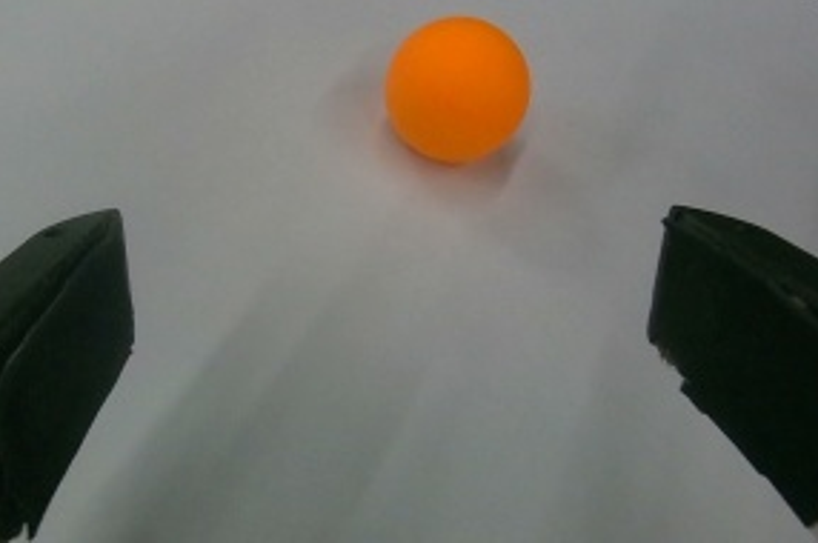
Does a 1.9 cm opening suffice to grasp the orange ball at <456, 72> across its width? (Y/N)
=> N
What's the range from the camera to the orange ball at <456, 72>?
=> 15.9 cm, roughly.
